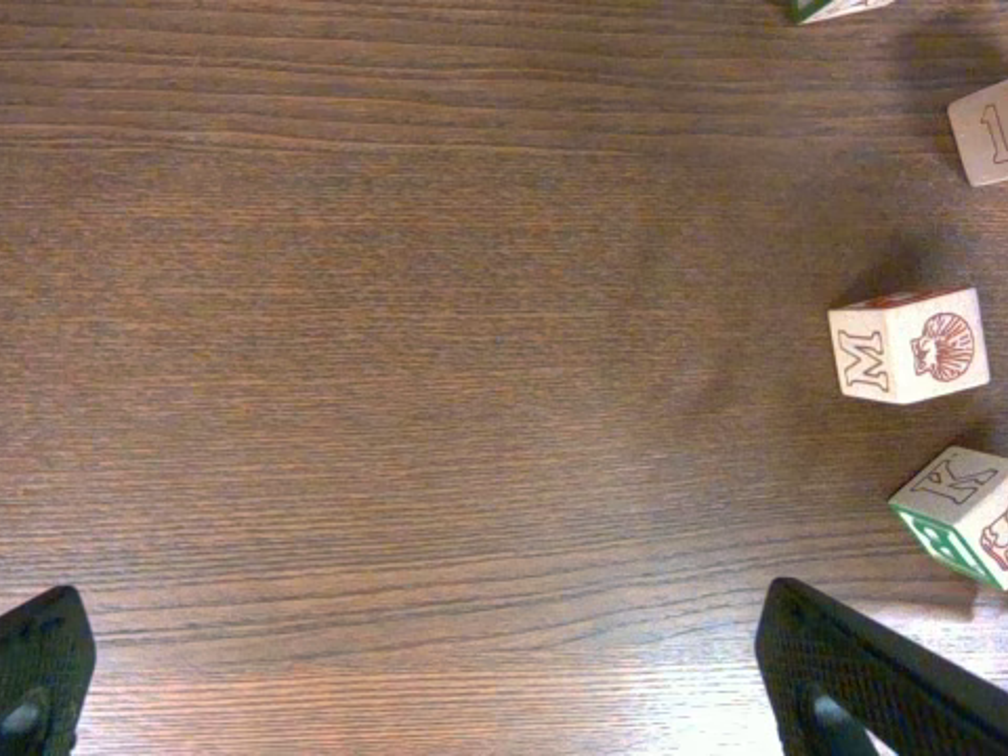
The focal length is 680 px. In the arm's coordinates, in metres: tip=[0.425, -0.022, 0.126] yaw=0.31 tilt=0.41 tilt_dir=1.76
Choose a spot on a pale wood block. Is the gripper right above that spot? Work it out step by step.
Pale wood block: pixel (906, 337)
Spot straight below the gripper: (406, 459)
Offset right in the image ≈ 0.152 m
Offset up in the image ≈ 0.044 m
Image right, in the arm's axes = (cos(yaw), sin(yaw)) = (cos(0.31), sin(0.31)) = (0.952, 0.305)
Image up, in the arm's axes = (-sin(yaw), cos(yaw)) = (-0.305, 0.952)
Move = offset right · image right + offset up · image up = 0.152 · (0.952, 0.305) + 0.044 · (-0.305, 0.952) = (0.131, 0.088) m
Goal = tip + move = (0.425, -0.022) + (0.131, 0.088) = (0.556, 0.066) m
Length of the move = √(0.131² + 0.088²) = 0.158 m
Lined up (within 0.02 m)? 0.158 ≥ 0.02, so no
